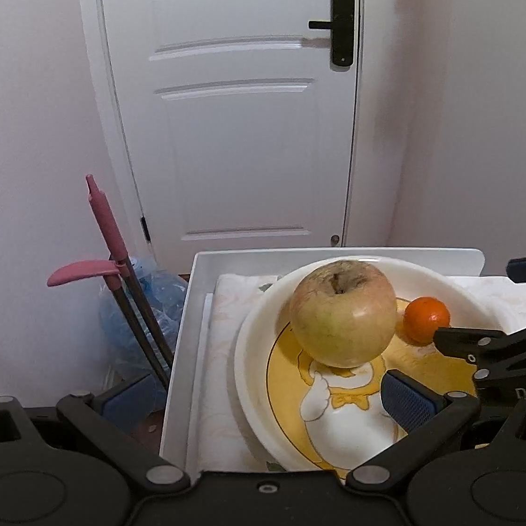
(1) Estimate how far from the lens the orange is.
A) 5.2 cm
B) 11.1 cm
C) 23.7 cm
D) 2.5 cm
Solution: C
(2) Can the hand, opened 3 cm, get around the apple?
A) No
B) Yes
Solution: A
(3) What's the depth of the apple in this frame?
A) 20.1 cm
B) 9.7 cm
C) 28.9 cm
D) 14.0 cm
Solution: A
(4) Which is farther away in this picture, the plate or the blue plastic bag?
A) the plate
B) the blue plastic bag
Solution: B
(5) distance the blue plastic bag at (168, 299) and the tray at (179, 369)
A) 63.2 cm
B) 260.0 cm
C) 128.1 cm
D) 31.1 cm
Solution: A
